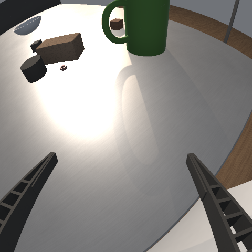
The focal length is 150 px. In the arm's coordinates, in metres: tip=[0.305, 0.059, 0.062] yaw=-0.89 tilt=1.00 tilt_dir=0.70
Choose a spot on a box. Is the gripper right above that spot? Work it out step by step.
Box: pixel (61, 49)
Going straight down, the gripper lands at: (124, 173)
Gap right in the picture ≈ -0.106 m
Gap up in the picture ≈ 0.173 m
Picture right, in the arm's axes = (cos(yaw), sin(yaw)) = (cos(-0.89), sin(-0.89)) = (0.629, -0.777)
Picture up, in the arm's axes = (-sin(yaw), cos(yaw)) = (0.777, 0.629)
Move = gap right × picture right + gap up × picture up = -0.106 × (0.629, -0.777) + 0.173 × (0.777, 0.629) = (0.068, 0.191) m
Goal = tip + move = (0.305, 0.059) + (0.068, 0.191) = (0.373, 0.250) m
Length of the move = √(0.068² + 0.191²) = 0.203 m
Lined up (within 0.02 m)? 0.203 ≥ 0.02, so no
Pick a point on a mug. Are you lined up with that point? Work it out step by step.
Mug: pixel (141, 25)
Going straight down, the gripper lands at: (124, 173)
Gap right in the picture ≈ 0.018 m
Gap up in the picture ≈ 0.170 m
Picture right, in the arm's axes = (cos(yaw), sin(yaw)) = (cos(-0.89), sin(-0.89)) = (0.629, -0.777)
Picture up, in the arm's axes = (-sin(yaw), cos(yaw)) = (0.777, 0.629)
Move = gap right × picture right + gap up × picture up = 0.018 × (0.629, -0.777) + 0.170 × (0.777, 0.629) = (0.143, 0.093) m
Goal = tip + move = (0.305, 0.059) + (0.143, 0.093) = (0.448, 0.152) m
Length of the move = √(0.143² + 0.093²) = 0.171 m
Lined up (within 0.02 m)? 0.171 ≥ 0.02, so no
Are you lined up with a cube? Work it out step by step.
Cube: pixel (116, 24)
Going straight down, the gripper lands at: (124, 173)
Gap right in the picture ≈ -0.029 m
Gap up in the picture ≈ 0.288 m
Picture right, in the arm's axes = (cos(yaw), sin(yaw)) = (cos(-0.89), sin(-0.89)) = (0.629, -0.777)
Picture up, in the arm's axes = (-sin(yaw), cos(yaw)) = (0.777, 0.629)
Move = gap right × picture right + gap up × picture up = -0.029 × (0.629, -0.777) + 0.288 × (0.777, 0.629) = (0.206, 0.204) m
Goal = tip + move = (0.305, 0.059) + (0.206, 0.204) = (0.511, 0.263) m
Length of the move = √(0.206² + 0.204²) = 0.290 m
Lined up (within 0.02 m)? 0.290 ≥ 0.02, so no
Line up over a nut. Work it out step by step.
Nut: pixel (63, 67)
Going straight down, the gripper lands at: (124, 173)
Gap right in the picture ≈ -0.100 m
Gap up in the picture ≈ 0.148 m
Picture right, in the arm's axes = (cos(yaw), sin(yaw)) = (cos(-0.89), sin(-0.89)) = (0.629, -0.777)
Picture up, in the arm's axes = (-sin(yaw), cos(yaw)) = (0.777, 0.629)
Move = gap right × picture right + gap up × picture up = -0.100 × (0.629, -0.777) + 0.148 × (0.777, 0.629) = (0.052, 0.171) m
Goal = tip + move = (0.305, 0.059) + (0.052, 0.171) = (0.357, 0.230) m
Length of the move = √(0.052² + 0.171²) = 0.179 m
Lined up before moving (within 0.02 m)? 0.179 ≥ 0.02, so no
